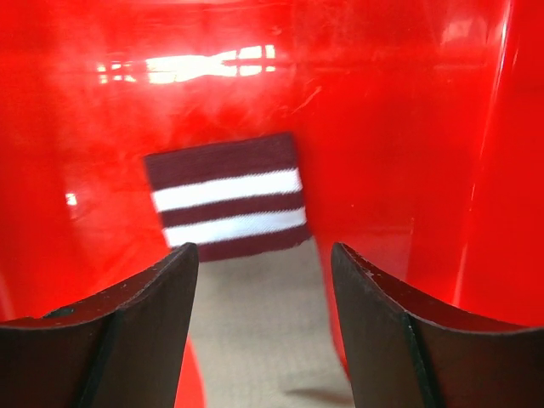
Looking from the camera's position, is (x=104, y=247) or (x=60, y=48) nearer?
(x=60, y=48)

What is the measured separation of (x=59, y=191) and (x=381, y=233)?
0.163m

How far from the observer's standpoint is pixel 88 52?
0.144 meters

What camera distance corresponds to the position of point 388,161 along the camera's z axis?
0.156 metres

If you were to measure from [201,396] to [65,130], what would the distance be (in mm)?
171

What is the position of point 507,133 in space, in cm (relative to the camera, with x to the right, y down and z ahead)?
(10.1, -3.1, 14.1)

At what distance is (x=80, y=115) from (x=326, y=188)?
121 mm

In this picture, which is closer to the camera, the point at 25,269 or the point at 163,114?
the point at 163,114

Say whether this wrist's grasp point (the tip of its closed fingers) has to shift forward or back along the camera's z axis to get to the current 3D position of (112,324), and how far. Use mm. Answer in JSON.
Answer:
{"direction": "back", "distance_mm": 81}

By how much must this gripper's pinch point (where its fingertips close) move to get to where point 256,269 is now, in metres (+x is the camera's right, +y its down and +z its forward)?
(-0.004, 0.013, 0.026)

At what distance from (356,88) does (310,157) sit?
3.6 centimetres

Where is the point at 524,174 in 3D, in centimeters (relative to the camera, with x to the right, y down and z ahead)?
(10.3, -1.3, 13.4)

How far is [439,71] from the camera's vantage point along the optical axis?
0.144 m

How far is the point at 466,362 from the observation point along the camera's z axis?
51 mm

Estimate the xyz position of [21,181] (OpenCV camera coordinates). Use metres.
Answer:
(-0.125, -0.013, 0.164)

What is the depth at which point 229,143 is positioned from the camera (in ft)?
0.508

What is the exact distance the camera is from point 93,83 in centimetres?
14.9

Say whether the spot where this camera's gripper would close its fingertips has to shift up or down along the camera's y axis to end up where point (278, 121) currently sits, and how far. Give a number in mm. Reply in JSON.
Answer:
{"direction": "up", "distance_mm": 59}

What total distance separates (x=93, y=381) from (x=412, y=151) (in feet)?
0.485

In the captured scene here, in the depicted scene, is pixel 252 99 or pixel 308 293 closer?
pixel 252 99

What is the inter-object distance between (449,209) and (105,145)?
0.170m

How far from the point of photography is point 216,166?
0.515 feet

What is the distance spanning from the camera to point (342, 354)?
0.626ft

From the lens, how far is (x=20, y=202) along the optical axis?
6.59 inches

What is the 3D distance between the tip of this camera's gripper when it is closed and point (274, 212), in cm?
2.3
